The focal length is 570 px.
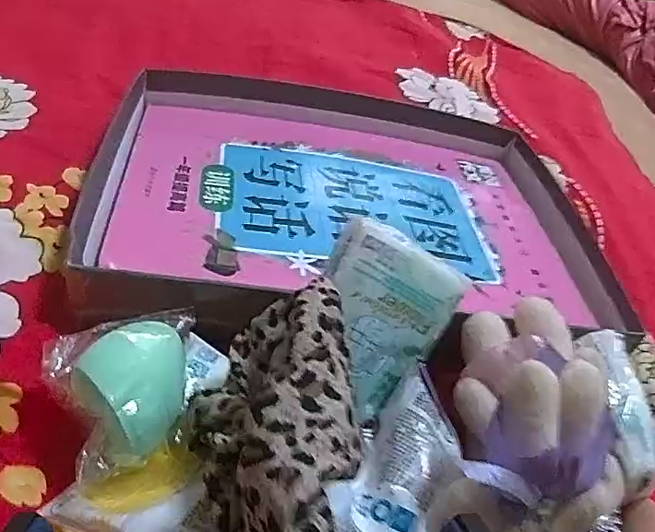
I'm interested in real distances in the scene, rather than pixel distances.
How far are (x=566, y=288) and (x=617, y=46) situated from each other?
2.788ft

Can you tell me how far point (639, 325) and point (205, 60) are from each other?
389 millimetres

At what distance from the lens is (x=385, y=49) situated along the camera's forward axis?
22.71 inches

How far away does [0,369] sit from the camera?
7.72 inches

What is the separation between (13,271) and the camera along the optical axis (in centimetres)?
24.4

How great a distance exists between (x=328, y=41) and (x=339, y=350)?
0.460 m

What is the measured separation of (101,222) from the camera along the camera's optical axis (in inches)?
10.88

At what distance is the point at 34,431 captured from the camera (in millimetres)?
188

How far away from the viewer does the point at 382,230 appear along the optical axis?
0.711ft

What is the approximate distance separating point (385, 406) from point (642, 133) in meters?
0.731

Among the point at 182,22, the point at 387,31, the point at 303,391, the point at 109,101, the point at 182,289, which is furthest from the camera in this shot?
the point at 387,31

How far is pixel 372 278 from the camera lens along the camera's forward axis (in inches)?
8.43

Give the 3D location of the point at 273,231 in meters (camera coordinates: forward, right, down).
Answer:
(0.317, -0.030, -0.019)

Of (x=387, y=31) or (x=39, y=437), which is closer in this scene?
(x=39, y=437)

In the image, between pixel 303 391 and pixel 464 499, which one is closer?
pixel 303 391

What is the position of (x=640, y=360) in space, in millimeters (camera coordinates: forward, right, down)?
(310, 195, 49)

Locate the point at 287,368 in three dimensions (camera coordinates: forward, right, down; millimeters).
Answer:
(158, -11, 29)

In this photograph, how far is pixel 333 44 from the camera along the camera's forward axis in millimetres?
548

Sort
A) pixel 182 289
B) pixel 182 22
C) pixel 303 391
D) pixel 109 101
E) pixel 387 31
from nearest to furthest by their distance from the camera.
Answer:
pixel 303 391, pixel 182 289, pixel 109 101, pixel 182 22, pixel 387 31

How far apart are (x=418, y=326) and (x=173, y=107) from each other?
0.276 m

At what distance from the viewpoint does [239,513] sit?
0.133 m

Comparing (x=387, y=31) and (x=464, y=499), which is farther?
(x=387, y=31)

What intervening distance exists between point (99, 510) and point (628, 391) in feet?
0.759
